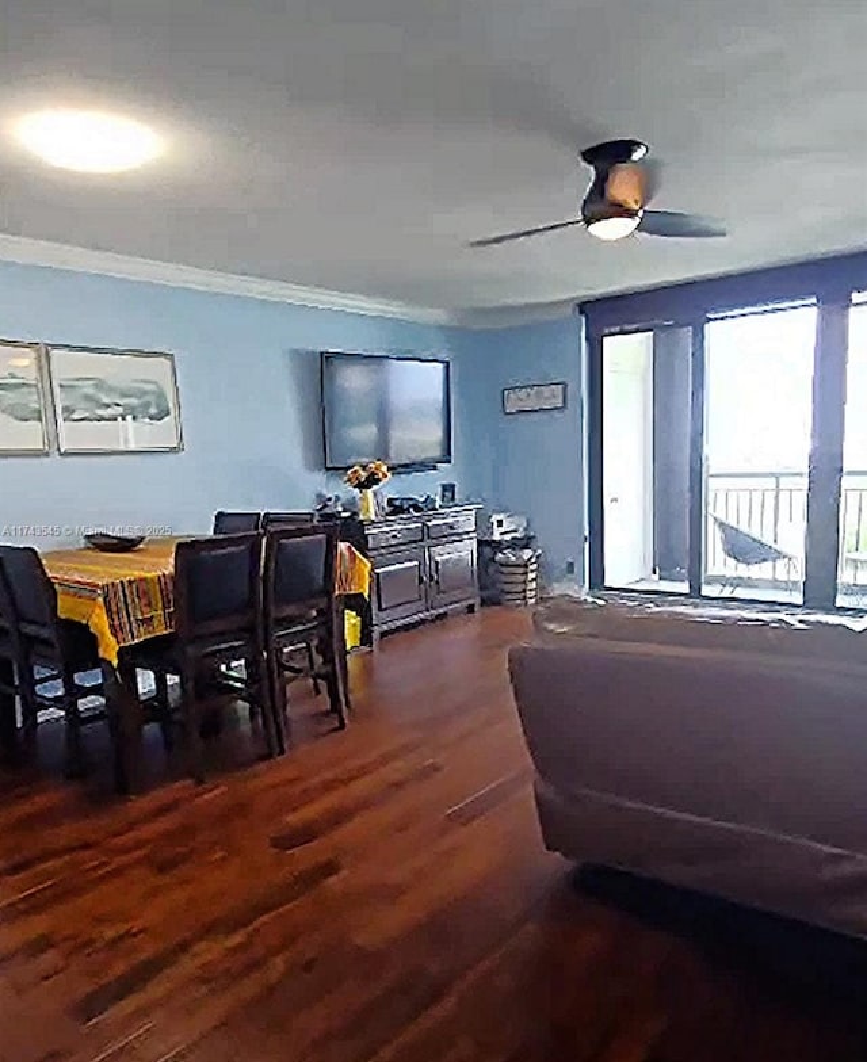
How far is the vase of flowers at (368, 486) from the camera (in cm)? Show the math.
Edges: (369, 461), (369, 521)
True size ≈ 38.9 cm
Size in the image = 521 − 461 = 60 px
Focal length ≈ 830 px
Distance = focal length × true size / size in the image = 830 × 38.9 / 60 = 538.1 cm
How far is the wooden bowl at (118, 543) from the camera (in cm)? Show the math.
Edges: (83, 537), (144, 543)
True size ≈ 29.8 cm
Size in the image = √((144 − 83)² + (543 − 537)²) = 61 px
Distance = focal length × true size / size in the image = 830 × 29.8 / 61 = 405.5 cm
